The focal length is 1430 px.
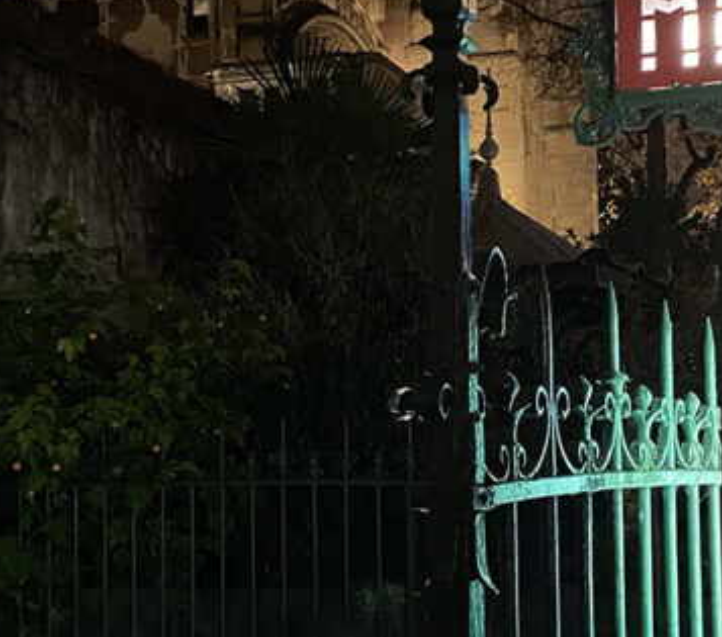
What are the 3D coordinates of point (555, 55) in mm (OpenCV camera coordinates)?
(2788, -3768, 20530)

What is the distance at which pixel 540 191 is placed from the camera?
28455mm

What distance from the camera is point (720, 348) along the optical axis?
1.94m

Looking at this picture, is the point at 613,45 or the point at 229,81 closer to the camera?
the point at 613,45

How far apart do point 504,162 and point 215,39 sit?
22.1 feet

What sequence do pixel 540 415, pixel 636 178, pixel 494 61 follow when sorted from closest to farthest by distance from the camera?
pixel 540 415 < pixel 636 178 < pixel 494 61

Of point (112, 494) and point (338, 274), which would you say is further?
point (338, 274)

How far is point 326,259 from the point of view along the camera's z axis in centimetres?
1202

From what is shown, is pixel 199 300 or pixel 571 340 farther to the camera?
pixel 571 340

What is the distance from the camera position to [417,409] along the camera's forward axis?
72.1 inches

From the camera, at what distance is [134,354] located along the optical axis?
8979mm

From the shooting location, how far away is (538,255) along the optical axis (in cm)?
1349

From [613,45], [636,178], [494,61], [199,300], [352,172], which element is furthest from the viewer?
[494,61]

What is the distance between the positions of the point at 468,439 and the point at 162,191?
41.5ft

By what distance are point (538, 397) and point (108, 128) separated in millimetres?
11912

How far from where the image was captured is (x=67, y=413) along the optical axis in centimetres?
872

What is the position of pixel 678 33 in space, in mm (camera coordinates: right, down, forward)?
(986, -885, 4427)

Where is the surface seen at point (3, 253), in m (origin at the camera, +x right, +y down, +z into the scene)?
(-2.95, -0.53, 11.98)

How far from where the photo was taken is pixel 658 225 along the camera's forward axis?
1611cm

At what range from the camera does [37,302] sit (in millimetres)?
9229

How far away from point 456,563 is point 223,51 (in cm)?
2118

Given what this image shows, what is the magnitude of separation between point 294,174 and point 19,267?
308cm

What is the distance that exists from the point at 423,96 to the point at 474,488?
24.4 inches
